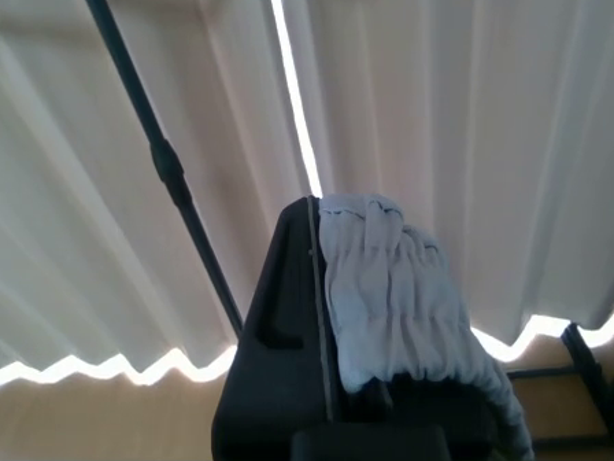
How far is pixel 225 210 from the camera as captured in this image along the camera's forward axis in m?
0.896

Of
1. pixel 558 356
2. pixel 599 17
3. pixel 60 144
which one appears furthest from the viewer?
pixel 558 356

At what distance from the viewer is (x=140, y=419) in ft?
4.051

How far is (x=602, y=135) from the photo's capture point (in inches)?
31.13

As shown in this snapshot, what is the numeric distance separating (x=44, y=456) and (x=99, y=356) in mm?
291

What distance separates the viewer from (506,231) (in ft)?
3.030

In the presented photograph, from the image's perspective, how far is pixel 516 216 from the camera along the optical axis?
886 millimetres

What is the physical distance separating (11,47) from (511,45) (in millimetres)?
732

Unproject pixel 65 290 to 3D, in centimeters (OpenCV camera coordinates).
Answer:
(-58.8, 14.5, 107.6)

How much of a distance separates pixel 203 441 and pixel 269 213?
25.81 inches

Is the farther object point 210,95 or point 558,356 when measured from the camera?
point 558,356

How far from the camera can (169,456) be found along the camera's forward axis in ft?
3.768

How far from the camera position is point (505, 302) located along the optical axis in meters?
1.071

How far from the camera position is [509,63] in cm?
69.3

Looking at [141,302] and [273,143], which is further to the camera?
[141,302]

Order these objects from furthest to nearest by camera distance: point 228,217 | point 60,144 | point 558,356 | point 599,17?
point 558,356 > point 228,217 > point 60,144 > point 599,17

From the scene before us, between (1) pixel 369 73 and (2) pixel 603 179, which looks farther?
(2) pixel 603 179

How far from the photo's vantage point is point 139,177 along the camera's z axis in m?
0.838

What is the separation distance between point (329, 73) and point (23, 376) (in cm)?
136.7

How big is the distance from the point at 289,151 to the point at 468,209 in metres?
0.390

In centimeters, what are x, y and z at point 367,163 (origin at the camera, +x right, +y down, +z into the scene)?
(11.3, -12.3, 82.8)

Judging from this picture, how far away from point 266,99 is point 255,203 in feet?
0.861

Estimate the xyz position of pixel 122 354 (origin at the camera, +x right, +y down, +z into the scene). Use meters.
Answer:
(-0.523, 0.353, 1.264)
